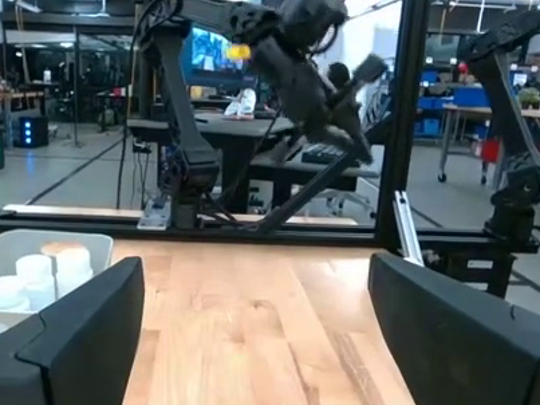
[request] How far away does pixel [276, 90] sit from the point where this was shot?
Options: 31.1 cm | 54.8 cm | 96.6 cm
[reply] 54.8 cm
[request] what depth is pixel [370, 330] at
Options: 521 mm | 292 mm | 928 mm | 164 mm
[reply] 521 mm
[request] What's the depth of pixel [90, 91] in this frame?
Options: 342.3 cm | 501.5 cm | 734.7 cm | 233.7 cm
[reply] 501.5 cm
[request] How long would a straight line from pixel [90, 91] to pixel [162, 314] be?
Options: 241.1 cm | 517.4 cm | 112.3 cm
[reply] 517.4 cm
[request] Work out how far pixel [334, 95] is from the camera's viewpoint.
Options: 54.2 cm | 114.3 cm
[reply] 54.2 cm
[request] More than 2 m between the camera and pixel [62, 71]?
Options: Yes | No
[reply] Yes
